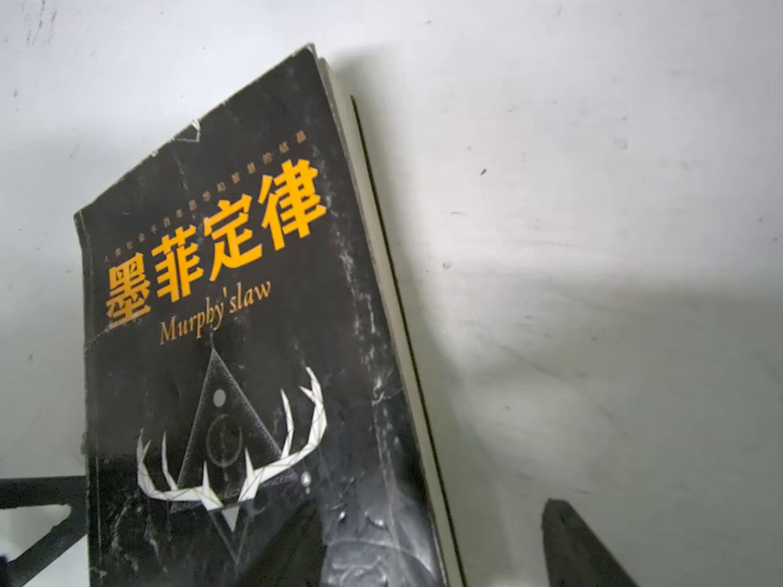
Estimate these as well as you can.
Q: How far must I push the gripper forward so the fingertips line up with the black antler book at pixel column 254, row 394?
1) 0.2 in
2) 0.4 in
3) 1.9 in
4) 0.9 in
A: 3
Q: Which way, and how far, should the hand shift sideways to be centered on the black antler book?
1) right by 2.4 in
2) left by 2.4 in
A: 2
